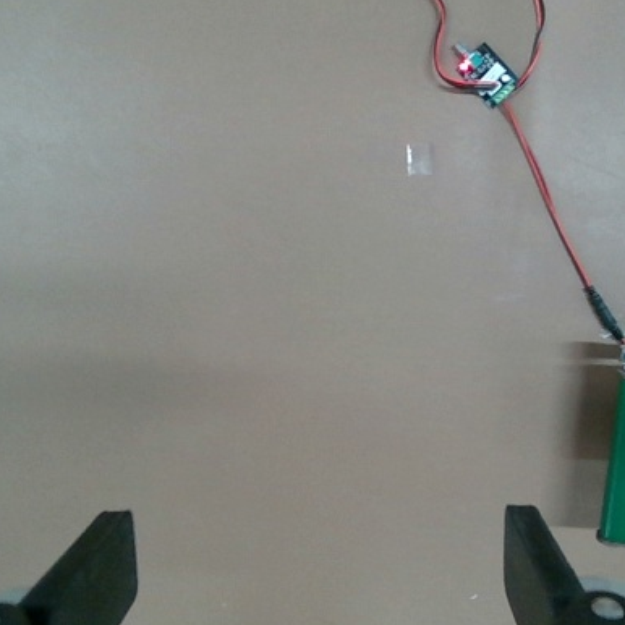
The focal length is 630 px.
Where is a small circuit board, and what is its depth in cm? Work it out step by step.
Position in the image: (478, 67)
Opposite edges: (468, 52), (507, 96)
Size in the image = √((507 - 468)² + (96 - 52)²) = 59 px
Actual size ≈ 5.2 cm
Distance = focal length × actual size / size in the image = 630 × 5.2 / 59 = 55.5 cm
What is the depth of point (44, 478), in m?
0.596
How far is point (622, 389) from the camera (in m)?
0.548
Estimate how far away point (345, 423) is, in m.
0.604
